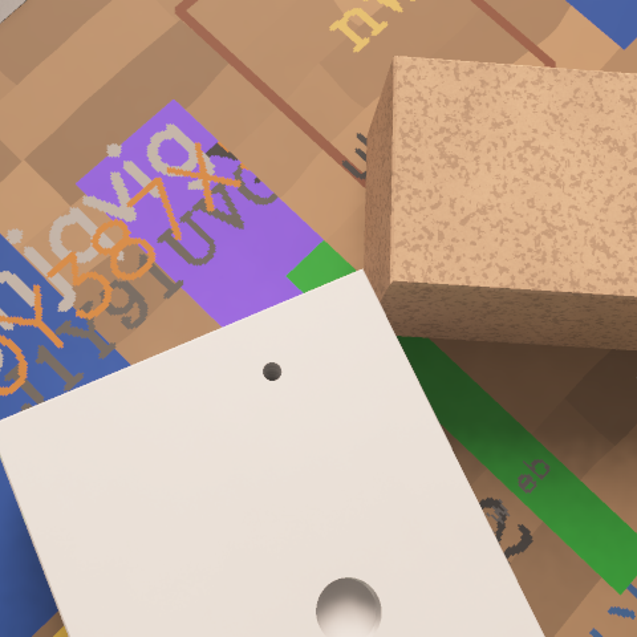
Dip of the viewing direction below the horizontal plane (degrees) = 73
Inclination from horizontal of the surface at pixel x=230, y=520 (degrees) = 0
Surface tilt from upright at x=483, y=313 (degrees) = 0
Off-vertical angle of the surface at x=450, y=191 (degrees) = 90
